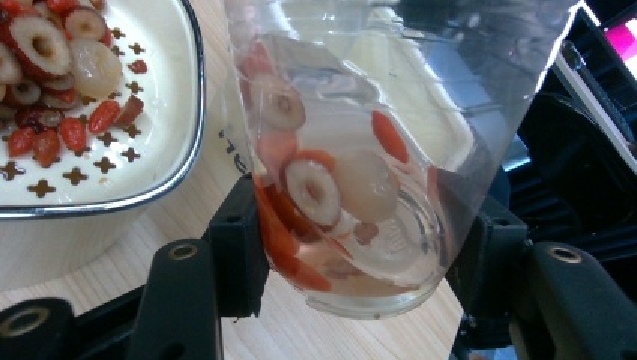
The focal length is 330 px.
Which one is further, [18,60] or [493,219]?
[18,60]

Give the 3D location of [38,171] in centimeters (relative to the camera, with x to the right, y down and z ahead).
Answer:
(-10.4, -0.3, 12.0)

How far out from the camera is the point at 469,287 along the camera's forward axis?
78 mm

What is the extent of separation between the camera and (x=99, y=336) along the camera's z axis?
6.1 centimetres

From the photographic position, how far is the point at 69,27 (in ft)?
0.429

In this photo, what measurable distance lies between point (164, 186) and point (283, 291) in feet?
0.597

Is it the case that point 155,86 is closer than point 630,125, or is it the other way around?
point 155,86

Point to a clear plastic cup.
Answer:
[353, 150]

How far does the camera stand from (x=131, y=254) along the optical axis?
221 millimetres

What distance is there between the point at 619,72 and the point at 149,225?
1.920 metres

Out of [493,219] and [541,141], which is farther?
[541,141]

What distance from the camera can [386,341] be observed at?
317mm

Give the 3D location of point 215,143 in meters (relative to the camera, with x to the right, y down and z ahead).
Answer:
(-0.080, -0.028, 0.254)

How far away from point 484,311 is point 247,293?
0.056 metres

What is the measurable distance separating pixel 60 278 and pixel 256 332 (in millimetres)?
133

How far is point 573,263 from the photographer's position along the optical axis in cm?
6.3

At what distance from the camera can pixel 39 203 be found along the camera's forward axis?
11.6 centimetres

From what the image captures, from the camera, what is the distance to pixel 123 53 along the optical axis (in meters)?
0.162
